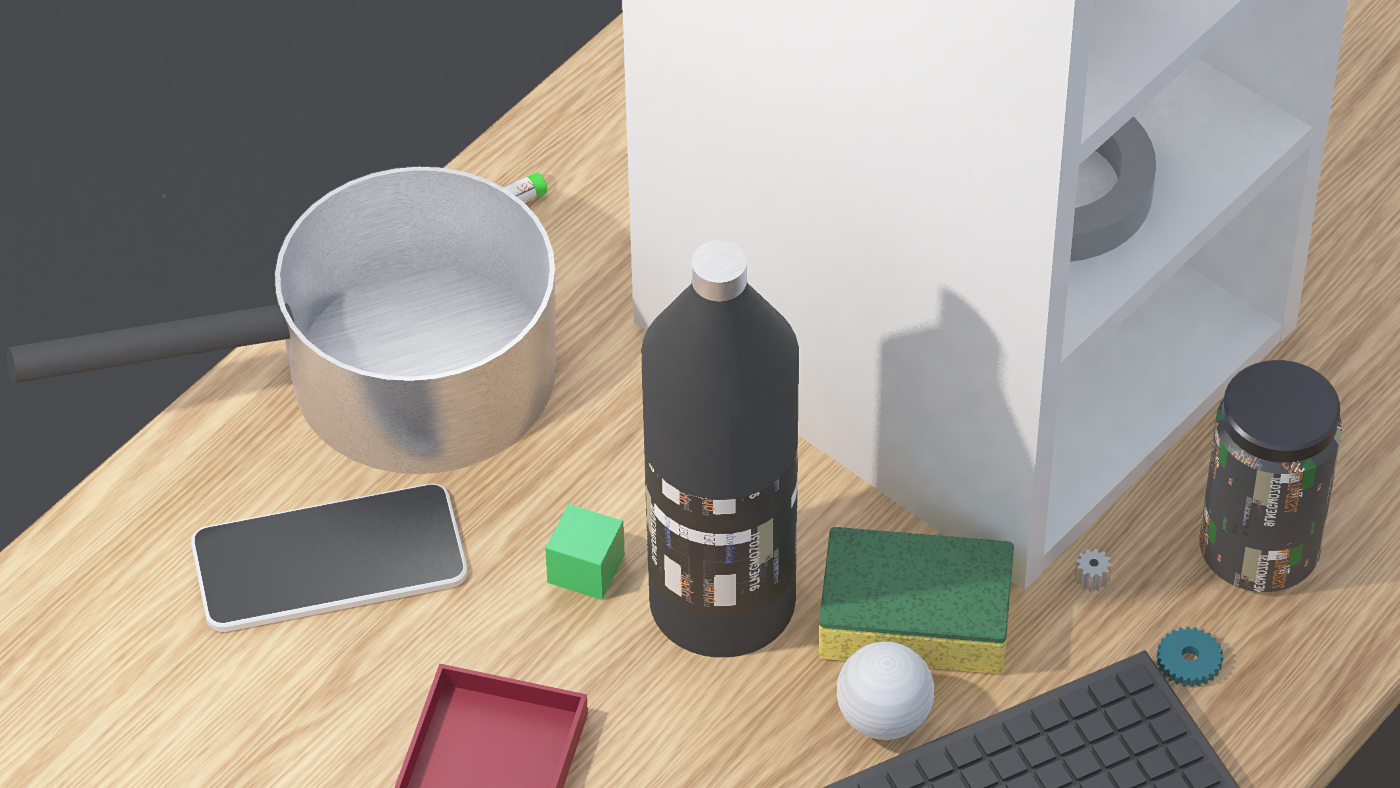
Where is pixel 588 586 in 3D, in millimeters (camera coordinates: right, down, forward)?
(-67, 115, 2532)

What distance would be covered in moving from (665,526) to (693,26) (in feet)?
0.939

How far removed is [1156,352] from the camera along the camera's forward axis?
8.633 ft

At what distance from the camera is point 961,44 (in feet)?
7.333

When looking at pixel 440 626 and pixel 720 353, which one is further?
pixel 440 626

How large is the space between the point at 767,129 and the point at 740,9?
87 mm

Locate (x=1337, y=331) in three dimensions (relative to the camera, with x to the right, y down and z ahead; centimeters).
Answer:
(40.0, -3.9, 266.2)

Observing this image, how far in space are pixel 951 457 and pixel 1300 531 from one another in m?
0.209

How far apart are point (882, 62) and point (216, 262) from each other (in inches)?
57.45

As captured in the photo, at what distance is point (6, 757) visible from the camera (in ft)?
8.110

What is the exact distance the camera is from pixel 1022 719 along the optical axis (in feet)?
8.074

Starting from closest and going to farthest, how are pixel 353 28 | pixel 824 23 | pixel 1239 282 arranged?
pixel 824 23 → pixel 1239 282 → pixel 353 28

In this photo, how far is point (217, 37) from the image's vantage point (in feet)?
12.554

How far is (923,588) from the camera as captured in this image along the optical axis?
2494 millimetres

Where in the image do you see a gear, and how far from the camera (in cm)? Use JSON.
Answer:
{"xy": [1093, 570], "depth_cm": 252.9}

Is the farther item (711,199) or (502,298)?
(502,298)

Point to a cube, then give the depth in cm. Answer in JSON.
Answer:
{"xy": [585, 551], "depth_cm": 251.6}

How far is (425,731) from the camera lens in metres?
2.472

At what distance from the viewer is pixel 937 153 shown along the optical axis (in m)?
2.315
